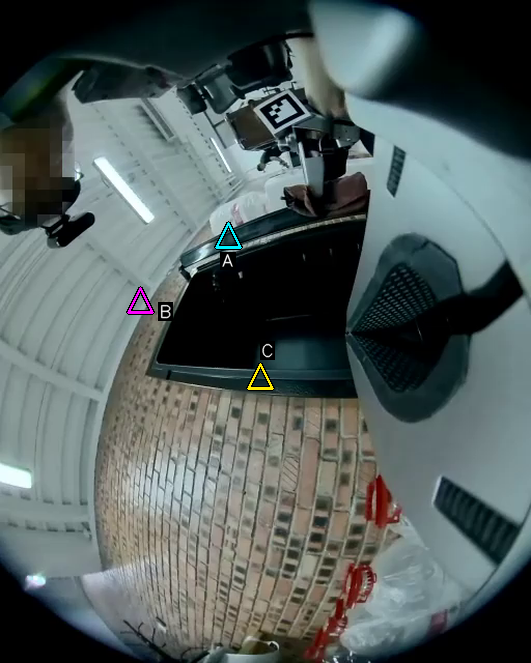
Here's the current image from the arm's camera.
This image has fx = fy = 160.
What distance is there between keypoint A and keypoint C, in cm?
37.7 centimeters
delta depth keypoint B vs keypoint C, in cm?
164.0 centimeters
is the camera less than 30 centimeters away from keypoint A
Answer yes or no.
No
